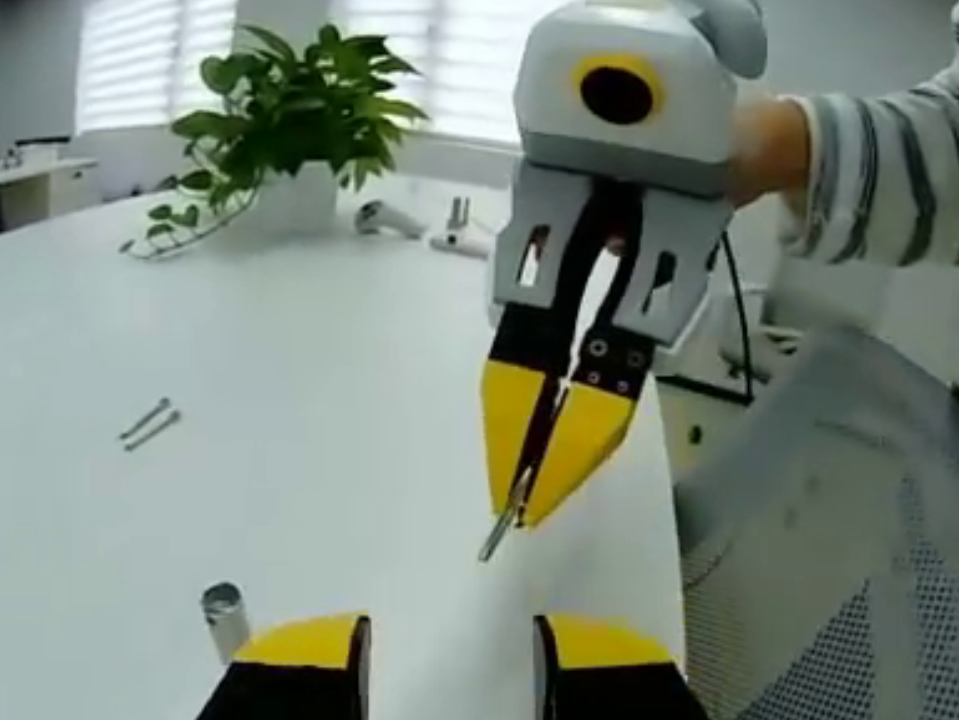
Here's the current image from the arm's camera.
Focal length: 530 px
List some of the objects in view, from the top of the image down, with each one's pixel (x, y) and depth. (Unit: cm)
- green potted plant: [322, 118], 69.7 cm
- metal cylinder: [222, 604], 14.0 cm

